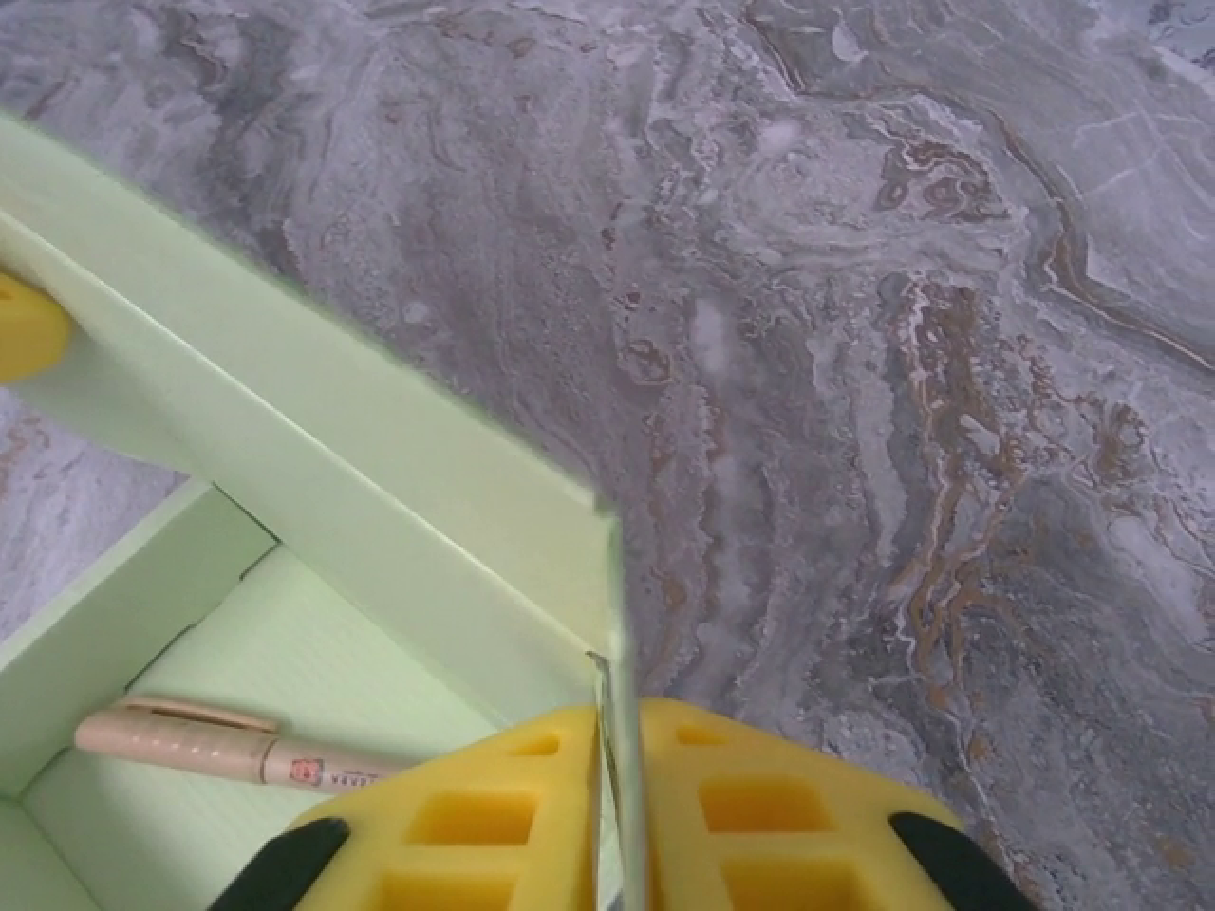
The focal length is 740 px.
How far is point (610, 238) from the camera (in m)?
0.30
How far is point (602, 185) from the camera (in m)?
0.31
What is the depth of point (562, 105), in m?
0.34
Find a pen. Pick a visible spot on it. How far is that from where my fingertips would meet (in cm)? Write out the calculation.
Where the fingertips would meet: at (618, 736), depth ≈ 9.3 cm
Pen: at (228, 750), depth ≈ 20.2 cm
Ahead = object depth - fingertip depth = 20.2 - 9.3 = 10.9 cm
Right of the fingertips ≈ -10.6 cm
Down from the fingertips ≈ 4.6 cm
Distance = √(ahead² + right² + down²) = √(10.9² + (-10.6)² + 4.6²) = 15.9 cm
